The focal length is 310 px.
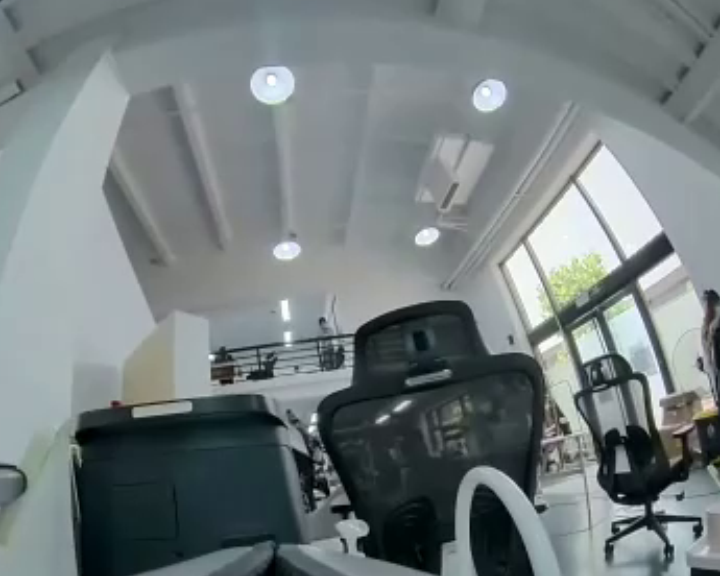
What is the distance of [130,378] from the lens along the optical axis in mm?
1914

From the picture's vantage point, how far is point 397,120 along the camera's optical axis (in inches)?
215.19

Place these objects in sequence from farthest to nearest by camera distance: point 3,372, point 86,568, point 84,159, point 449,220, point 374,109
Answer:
point 449,220, point 374,109, point 84,159, point 86,568, point 3,372

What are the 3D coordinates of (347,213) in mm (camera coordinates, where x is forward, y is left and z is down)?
(7101, 239, -1594)

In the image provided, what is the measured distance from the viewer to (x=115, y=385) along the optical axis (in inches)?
79.40

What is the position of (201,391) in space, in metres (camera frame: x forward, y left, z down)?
(1.629, 0.927, 0.580)

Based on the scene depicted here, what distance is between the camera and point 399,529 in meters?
0.61

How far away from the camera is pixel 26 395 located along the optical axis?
334 millimetres

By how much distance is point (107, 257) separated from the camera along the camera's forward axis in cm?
237.0

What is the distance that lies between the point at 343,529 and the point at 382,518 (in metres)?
0.44

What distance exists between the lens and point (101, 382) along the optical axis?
5.950ft

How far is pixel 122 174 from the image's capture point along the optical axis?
15.603ft

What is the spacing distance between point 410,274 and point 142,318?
5809 millimetres

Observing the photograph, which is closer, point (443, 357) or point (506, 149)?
point (443, 357)

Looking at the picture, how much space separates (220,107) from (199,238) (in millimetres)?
3103

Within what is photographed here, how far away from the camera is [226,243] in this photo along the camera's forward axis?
705.8 centimetres

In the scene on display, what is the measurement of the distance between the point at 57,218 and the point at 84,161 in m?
0.27

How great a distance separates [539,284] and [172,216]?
733.1 cm

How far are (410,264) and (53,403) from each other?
7.54 meters

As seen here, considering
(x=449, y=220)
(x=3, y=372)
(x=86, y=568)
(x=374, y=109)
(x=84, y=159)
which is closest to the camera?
(x=3, y=372)

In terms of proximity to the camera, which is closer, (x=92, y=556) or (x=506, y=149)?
(x=92, y=556)

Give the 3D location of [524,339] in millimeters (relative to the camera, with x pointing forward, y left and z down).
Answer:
(6115, -3228, 833)

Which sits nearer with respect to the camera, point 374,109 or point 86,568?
point 86,568
